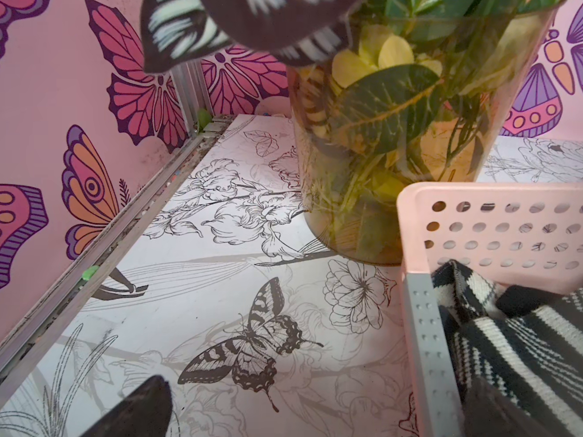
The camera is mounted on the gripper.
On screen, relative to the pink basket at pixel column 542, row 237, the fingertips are lower.
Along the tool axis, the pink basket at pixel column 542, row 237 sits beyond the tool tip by 11 centimetres.
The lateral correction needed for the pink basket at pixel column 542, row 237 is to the right.
